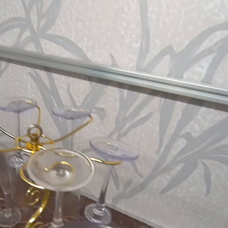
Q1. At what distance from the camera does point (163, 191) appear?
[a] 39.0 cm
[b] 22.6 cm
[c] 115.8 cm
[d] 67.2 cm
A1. [d] 67.2 cm

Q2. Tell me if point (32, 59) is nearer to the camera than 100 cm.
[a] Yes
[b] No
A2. [a] Yes

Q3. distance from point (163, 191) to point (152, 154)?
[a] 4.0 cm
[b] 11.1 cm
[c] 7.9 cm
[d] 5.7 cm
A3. [b] 11.1 cm

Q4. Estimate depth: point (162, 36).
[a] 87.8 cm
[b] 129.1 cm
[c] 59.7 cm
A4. [c] 59.7 cm

